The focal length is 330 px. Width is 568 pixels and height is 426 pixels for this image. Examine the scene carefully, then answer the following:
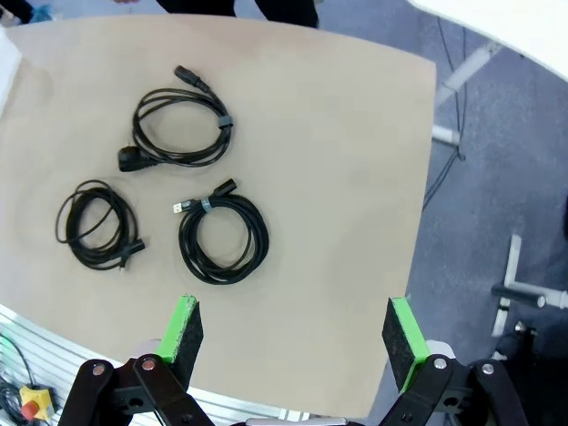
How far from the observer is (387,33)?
1418 millimetres

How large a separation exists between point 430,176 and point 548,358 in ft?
4.25

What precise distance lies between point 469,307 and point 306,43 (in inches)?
54.28

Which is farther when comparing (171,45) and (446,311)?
(446,311)

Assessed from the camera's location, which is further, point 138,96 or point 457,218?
point 457,218

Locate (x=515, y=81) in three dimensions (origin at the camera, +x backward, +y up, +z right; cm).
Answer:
(-139.2, 73.0, 126.8)

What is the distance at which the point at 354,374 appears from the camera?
1.466 feet

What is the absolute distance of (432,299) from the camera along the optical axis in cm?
133.9

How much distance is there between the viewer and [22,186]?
18.71 inches

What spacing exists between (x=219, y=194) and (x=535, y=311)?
5.691ft

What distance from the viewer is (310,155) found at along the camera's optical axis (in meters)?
0.47

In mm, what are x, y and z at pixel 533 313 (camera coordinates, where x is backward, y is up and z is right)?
(-1314, -515, 1307)

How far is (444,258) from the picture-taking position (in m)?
1.35

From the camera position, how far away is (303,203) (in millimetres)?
467

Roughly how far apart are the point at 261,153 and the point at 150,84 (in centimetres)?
22.6

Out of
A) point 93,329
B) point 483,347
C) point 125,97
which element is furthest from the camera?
point 483,347

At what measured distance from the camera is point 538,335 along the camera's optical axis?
51.39 inches

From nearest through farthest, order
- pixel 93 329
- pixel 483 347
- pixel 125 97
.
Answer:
pixel 93 329 → pixel 125 97 → pixel 483 347

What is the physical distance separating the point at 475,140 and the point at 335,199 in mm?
1281

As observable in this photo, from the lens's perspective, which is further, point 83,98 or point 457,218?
point 457,218

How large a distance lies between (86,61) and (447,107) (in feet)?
4.81

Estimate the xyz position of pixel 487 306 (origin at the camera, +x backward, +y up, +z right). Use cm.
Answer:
(-132.8, -44.0, 97.3)

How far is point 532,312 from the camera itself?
131.5cm
